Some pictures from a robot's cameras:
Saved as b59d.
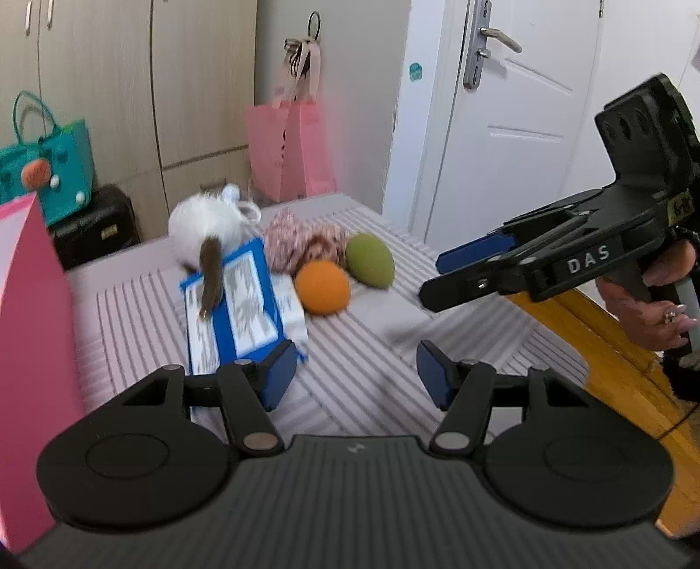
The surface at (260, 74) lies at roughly 0.907 metres from the camera.
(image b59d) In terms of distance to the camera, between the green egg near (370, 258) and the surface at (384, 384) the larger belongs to the green egg near (370, 258).
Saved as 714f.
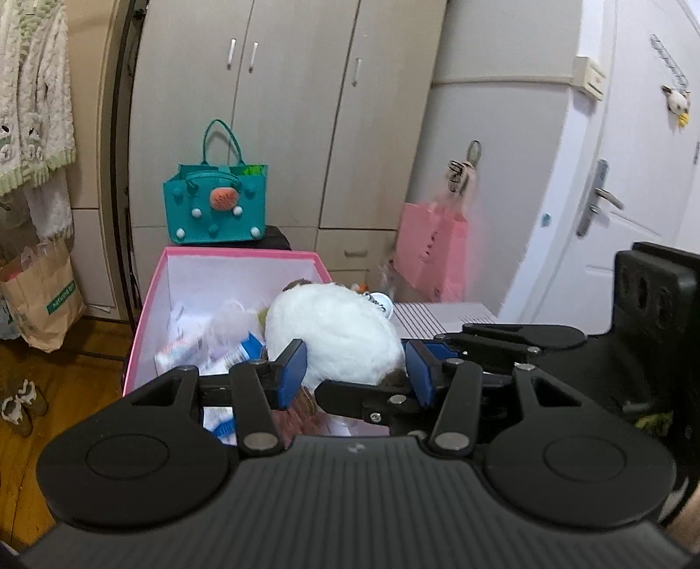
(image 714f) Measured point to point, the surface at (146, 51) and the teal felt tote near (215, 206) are 0.582 metres apart.
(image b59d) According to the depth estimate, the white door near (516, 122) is 0.735 metres from the camera.
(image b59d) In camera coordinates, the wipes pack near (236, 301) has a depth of 0.217 metres.
